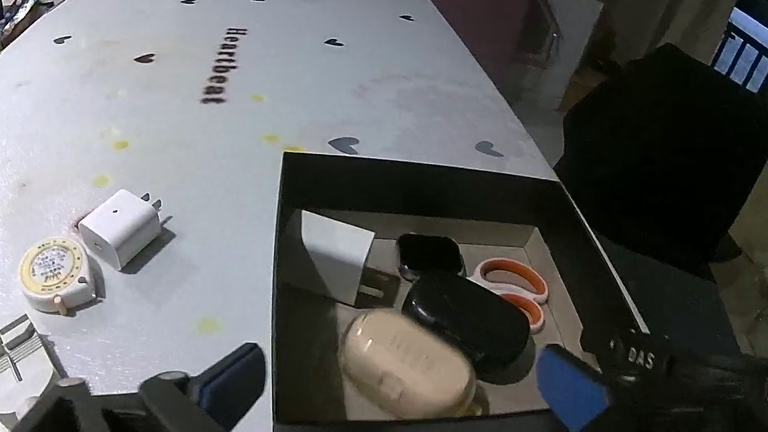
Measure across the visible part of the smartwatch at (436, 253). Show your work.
True size ≈ 4.6 cm
Opposite edges: (397, 259), (460, 250)
Apparent size = √((460 - 397)² + (259 - 250)²) = 64 px
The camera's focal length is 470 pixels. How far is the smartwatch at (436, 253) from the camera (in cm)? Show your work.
Distance from the camera = focal length · true size / apparent size = 470 · 4.6 / 64 = 33.8 cm
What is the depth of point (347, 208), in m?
0.314
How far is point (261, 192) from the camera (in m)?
0.349
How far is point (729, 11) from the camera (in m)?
1.892
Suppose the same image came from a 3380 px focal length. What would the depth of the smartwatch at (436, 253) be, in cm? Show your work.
Distance from the camera = focal length · true size / apparent size = 3380 · 4.6 / 64 = 242.9 cm
